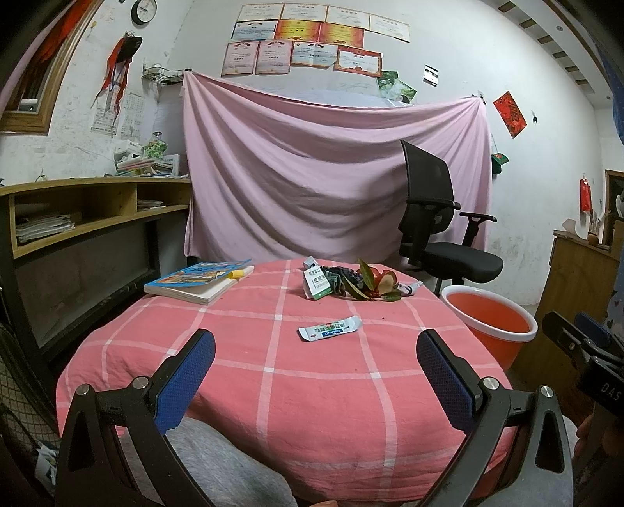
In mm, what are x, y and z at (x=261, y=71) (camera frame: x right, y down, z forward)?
(-293, -1099, 1019)

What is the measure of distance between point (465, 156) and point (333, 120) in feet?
2.79

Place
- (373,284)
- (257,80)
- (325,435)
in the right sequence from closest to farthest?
(325,435)
(373,284)
(257,80)

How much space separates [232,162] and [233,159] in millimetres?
18

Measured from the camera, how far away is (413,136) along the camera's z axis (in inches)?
44.81

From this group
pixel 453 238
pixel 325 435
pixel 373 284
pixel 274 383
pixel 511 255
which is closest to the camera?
pixel 325 435

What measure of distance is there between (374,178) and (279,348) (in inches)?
44.99

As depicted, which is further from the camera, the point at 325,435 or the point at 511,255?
the point at 511,255

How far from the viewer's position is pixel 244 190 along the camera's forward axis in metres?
1.13

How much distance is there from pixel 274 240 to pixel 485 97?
1.82 m

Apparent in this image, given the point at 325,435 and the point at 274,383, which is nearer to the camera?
the point at 325,435

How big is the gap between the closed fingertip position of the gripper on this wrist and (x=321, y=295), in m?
0.25

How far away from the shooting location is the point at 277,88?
3.480 feet

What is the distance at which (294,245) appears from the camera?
123.2 centimetres

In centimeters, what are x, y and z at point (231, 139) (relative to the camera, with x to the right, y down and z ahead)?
(-41.9, -63.2, 105.6)

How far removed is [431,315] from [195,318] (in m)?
0.36

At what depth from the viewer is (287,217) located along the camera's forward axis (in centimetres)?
120.3

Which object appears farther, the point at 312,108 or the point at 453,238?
the point at 453,238

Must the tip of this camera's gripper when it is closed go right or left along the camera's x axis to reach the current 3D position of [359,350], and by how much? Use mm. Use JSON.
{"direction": "right", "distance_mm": 53}

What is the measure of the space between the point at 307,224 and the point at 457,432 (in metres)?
1.15

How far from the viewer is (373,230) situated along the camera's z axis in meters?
1.26

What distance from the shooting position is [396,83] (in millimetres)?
1070

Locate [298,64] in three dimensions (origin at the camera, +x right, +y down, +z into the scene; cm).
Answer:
(-8.3, -113.8, 102.1)

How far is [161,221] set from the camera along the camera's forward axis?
122.6 centimetres

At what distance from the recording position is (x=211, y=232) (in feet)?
3.71

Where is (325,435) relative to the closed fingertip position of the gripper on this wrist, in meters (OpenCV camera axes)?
(0.010, 0.100, 0.022)

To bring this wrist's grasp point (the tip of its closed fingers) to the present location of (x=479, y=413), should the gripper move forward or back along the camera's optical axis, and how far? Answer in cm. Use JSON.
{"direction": "back", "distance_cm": 8.1}
